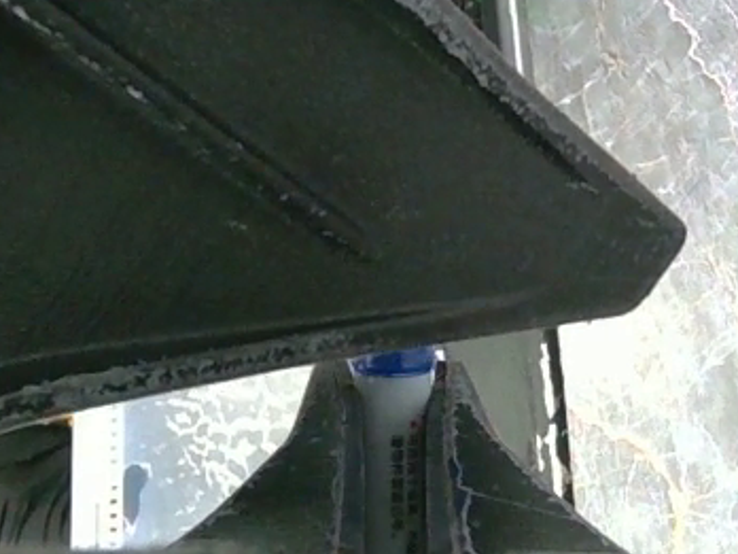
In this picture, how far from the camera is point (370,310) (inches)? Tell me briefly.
Seen from the camera, point (370,310) lies at a depth of 3.8 inches.
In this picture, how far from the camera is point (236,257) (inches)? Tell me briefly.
Seen from the camera, point (236,257) lies at a depth of 3.6 inches.
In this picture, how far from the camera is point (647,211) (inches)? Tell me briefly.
Seen from the camera, point (647,211) lies at a depth of 3.9 inches.
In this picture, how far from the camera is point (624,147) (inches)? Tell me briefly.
Seen from the camera, point (624,147) lies at a depth of 13.8 inches.
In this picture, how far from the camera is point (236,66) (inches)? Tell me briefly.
Seen from the camera, point (236,66) lies at a depth of 3.5 inches.
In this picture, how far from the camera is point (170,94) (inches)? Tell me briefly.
Seen from the camera, point (170,94) lies at a depth of 3.4 inches.
